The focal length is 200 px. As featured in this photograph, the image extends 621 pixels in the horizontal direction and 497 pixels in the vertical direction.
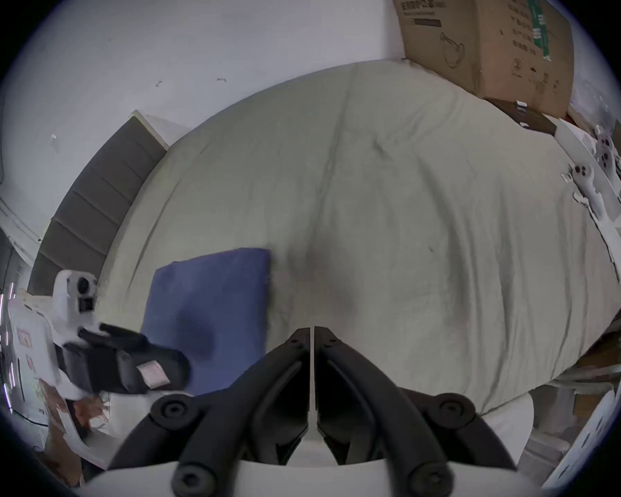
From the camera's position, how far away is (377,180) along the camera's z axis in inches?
9.66

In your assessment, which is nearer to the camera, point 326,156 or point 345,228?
point 345,228

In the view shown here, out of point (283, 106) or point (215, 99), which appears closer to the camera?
point (283, 106)

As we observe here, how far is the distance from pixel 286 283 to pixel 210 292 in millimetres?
107

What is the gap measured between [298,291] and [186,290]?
0.578ft

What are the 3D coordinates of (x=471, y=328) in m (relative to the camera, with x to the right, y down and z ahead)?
(0.148, 0.073, 0.131)

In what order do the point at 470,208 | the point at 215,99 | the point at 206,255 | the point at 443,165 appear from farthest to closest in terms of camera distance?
1. the point at 215,99
2. the point at 206,255
3. the point at 443,165
4. the point at 470,208

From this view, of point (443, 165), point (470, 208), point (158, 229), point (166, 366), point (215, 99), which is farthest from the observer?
point (215, 99)

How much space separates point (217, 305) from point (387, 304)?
195mm

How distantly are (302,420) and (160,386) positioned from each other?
0.119 meters

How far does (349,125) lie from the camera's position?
13.08 inches

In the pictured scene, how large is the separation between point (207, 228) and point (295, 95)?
546mm

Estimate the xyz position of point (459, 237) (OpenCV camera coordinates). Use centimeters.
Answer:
(16.2, -1.2, 17.3)

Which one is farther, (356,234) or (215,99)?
(215,99)

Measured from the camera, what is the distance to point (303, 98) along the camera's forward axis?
1.619 ft

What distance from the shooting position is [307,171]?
0.983 feet

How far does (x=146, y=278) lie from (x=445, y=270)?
52.4cm

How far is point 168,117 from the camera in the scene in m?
0.816

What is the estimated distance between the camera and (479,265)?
15.3 cm

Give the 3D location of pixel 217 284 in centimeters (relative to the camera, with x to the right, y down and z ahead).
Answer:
(-12.0, 4.6, 23.4)

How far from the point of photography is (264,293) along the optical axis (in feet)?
0.703

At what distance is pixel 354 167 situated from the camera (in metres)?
0.271

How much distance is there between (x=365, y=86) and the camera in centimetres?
42.8
